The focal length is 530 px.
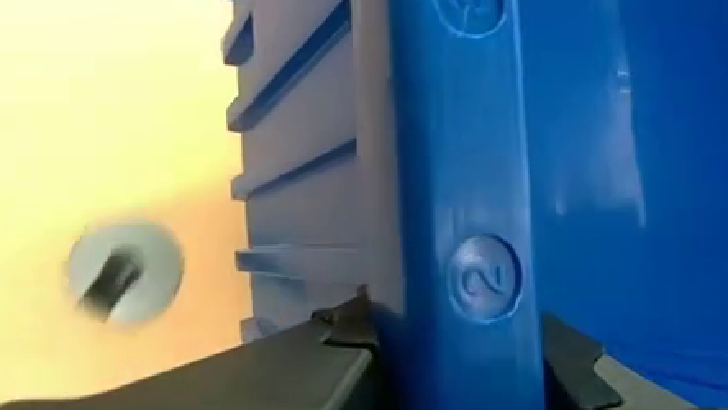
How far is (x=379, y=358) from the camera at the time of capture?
77mm

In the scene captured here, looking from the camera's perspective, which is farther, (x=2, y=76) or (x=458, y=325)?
(x=2, y=76)

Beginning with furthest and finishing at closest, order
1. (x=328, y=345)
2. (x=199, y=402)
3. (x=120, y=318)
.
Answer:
(x=120, y=318)
(x=328, y=345)
(x=199, y=402)

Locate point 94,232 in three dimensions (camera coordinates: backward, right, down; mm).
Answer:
(-390, -194, 20)

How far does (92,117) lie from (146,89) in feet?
0.149

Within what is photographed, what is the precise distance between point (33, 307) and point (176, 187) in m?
0.125

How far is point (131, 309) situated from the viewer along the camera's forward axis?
38.3cm

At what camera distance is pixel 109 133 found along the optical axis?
1.353 feet

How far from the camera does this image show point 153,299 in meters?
0.389

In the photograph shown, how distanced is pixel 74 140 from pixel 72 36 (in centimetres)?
8.6

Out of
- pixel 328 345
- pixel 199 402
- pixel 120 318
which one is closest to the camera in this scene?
pixel 199 402

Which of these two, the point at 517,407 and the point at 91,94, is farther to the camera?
the point at 91,94

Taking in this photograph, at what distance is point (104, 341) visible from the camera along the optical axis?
37.3cm

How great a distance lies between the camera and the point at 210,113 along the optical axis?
43.7 cm

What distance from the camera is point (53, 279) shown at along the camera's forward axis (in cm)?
37.5

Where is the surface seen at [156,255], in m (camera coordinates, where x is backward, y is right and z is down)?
(-0.397, -0.153, 0.037)

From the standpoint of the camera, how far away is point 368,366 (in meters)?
0.070

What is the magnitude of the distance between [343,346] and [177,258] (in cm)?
35.1

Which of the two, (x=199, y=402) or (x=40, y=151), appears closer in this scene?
(x=199, y=402)

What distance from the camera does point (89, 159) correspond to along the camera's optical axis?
40.3 centimetres

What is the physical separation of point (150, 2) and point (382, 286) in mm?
452

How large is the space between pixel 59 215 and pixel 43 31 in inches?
5.82

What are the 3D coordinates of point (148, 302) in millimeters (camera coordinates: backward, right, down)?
(-387, -155, 71)
